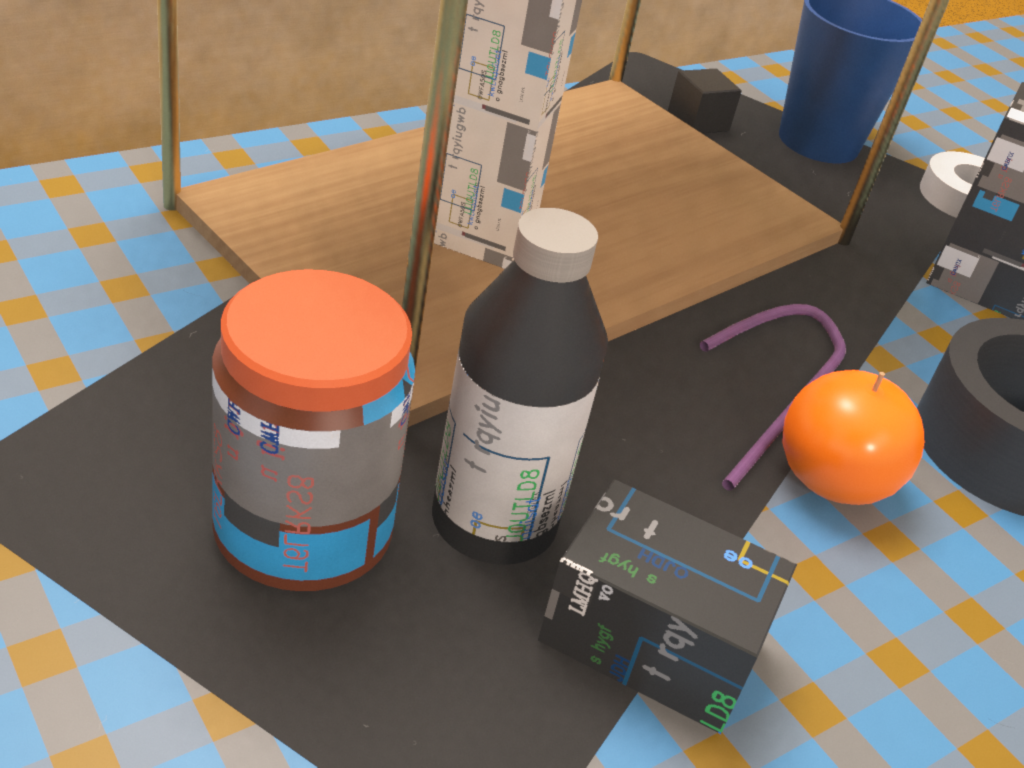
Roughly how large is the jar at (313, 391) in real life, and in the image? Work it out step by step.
Physical size ≈ 12.9 cm
Edge pixels: (313, 270), (313, 590)
Apparent size = 590 - 270 = 320 px
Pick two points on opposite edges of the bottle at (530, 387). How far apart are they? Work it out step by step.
Physical size ≈ 5.6 cm
Edge pixels: (455, 368), (592, 403)
Apparent size = √((592 - 455)² + (403 - 368)²) = 141 px
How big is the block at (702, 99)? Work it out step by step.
Physical size ≈ 4.7 cm
Edge pixels: (673, 90), (735, 109)
Apparent size = √((735 - 673)² + (109 - 90)²) = 65 px
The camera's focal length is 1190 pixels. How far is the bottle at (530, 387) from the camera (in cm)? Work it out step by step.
Distance = focal length × physical size / apparent size = 1190 × 5.6 / 141 = 47.3 cm
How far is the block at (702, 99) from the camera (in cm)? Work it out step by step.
Distance = focal length × physical size / apparent size = 1190 × 4.7 / 65 = 86.0 cm
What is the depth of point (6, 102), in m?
0.949
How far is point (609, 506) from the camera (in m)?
0.483
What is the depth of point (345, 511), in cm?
45.8
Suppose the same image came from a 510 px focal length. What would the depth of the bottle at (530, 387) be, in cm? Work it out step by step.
Distance = focal length × physical size / apparent size = 510 × 5.6 / 141 = 20.3 cm
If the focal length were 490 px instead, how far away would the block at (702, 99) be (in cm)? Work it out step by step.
Distance = focal length × physical size / apparent size = 490 × 4.7 / 65 = 35.4 cm
